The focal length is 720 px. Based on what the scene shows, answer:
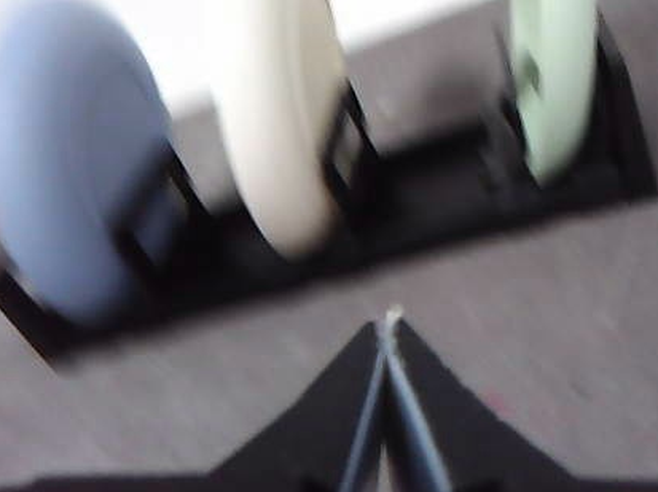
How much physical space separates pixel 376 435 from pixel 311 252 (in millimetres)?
320

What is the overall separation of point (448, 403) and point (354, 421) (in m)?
0.014

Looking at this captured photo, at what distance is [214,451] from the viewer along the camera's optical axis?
0.374 m

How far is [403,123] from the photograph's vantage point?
57.7cm

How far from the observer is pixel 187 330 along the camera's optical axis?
0.474 meters

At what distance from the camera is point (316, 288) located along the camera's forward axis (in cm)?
44.5

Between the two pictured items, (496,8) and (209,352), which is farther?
(496,8)

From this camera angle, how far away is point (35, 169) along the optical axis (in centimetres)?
38.6

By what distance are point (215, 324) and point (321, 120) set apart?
0.148m

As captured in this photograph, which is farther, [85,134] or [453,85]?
[453,85]

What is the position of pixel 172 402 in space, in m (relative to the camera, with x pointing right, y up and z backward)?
(-0.087, -0.088, -0.422)

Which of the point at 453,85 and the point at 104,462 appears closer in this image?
the point at 104,462

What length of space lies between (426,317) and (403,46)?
1.327 feet

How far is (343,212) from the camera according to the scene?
0.428 metres

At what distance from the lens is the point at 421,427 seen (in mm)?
91

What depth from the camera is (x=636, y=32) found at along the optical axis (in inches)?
20.32

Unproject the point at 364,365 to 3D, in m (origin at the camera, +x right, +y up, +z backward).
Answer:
(0.005, -0.018, -0.109)

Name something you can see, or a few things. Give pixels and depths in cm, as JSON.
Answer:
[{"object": "rack", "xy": [423, 195], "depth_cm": 46.5}]
